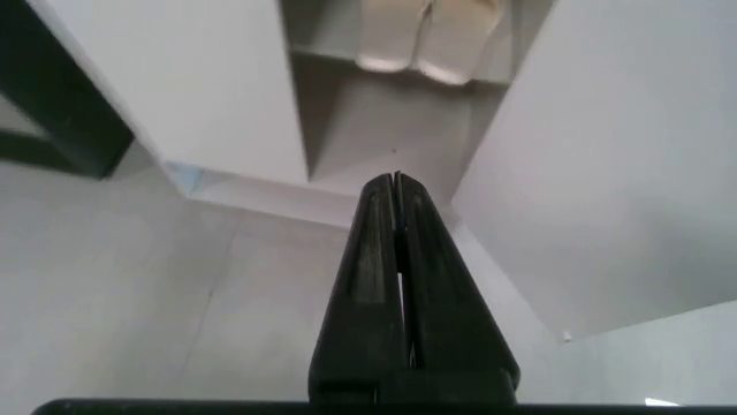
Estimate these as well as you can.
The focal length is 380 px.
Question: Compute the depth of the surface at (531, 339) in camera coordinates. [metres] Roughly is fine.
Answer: 0.68 m

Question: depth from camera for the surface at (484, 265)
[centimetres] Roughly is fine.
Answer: 74 cm

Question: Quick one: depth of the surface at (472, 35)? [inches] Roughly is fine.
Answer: 21 in

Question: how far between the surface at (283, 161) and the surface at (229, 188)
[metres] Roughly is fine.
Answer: 0.23 m

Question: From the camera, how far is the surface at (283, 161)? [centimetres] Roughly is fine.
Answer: 65 cm

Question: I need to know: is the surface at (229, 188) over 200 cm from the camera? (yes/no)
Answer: no

